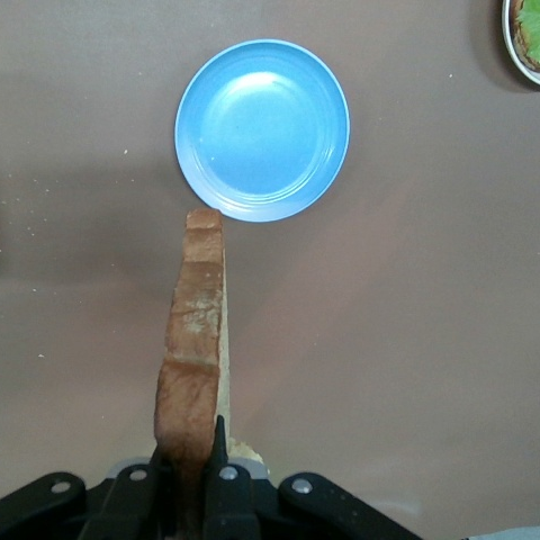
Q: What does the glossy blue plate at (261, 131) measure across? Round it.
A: I'd say 0.20 m.
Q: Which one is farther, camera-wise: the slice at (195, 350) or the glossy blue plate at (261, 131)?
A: The glossy blue plate is deeper.
